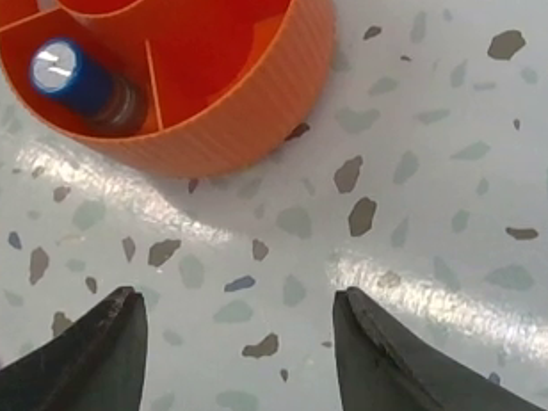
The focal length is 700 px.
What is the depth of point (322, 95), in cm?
36.9
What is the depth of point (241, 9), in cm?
33.0
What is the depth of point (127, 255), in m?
0.378
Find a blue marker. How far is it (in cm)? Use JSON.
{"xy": [64, 75], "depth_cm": 30.8}
